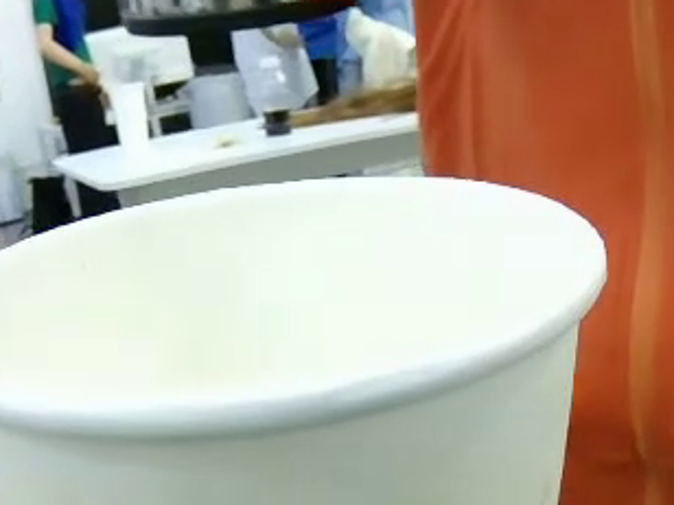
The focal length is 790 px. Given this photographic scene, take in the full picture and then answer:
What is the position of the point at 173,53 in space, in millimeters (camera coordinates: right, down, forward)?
(-1020, -1298, 4964)

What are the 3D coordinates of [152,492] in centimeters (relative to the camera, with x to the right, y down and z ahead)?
(-1.5, 2.0, 6.3)

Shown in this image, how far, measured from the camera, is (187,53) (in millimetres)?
5019

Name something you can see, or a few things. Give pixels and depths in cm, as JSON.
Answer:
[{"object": "cup", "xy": [281, 468], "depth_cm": 6.2}]

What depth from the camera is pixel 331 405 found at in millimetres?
60

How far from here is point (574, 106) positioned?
0.314 metres

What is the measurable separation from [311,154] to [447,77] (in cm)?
138.6

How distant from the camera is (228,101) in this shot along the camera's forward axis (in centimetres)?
461.6

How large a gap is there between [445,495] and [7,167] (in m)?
6.081

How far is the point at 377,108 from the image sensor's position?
210.8 cm

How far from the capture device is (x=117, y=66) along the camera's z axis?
470.9cm

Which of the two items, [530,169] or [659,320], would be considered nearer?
[659,320]

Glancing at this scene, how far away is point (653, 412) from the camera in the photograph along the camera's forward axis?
0.306 metres

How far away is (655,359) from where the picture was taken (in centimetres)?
30.1

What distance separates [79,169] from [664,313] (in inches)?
65.40
